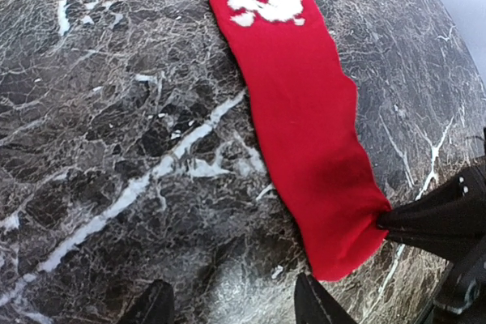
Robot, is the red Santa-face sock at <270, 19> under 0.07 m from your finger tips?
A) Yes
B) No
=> B)
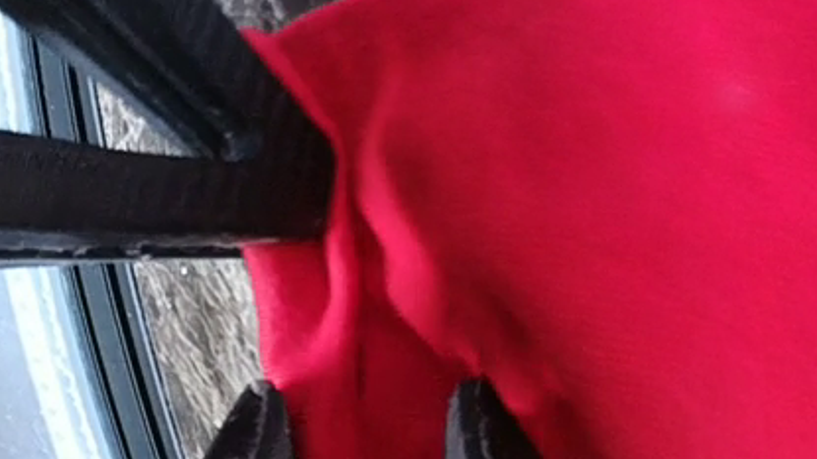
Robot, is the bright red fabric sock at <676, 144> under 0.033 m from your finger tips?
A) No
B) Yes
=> A)
